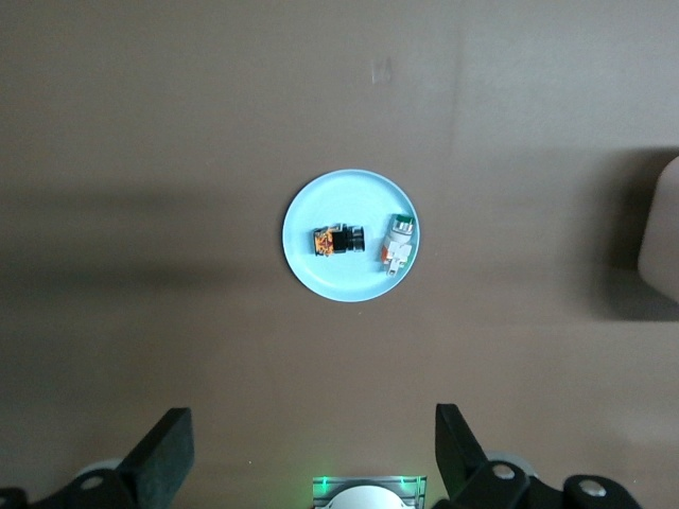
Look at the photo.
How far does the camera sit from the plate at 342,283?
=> 59.4 centimeters
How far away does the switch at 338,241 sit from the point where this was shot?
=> 54.6 centimeters
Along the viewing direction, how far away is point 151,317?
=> 60.4 centimeters
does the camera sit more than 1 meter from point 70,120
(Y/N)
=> N
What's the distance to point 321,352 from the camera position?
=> 62.9 centimeters
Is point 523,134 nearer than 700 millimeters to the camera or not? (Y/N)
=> Y
